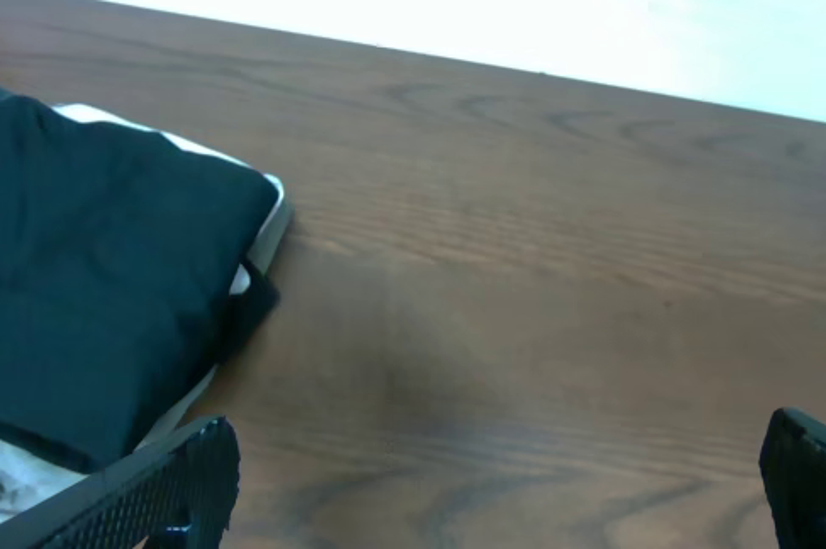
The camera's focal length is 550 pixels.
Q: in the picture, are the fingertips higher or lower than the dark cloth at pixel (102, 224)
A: The fingertips are lower in the picture.
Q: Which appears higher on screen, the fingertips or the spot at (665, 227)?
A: In the image, the spot at (665, 227) appears higher than the fingertips.
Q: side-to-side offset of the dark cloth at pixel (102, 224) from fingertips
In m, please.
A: From here, 0.218 meters to the left.
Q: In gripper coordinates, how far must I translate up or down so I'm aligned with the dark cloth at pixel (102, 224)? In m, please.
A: The gripper should go 0.053 meters down.
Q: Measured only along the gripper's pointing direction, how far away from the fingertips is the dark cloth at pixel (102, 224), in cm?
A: Roughly 21.0 centimeters.
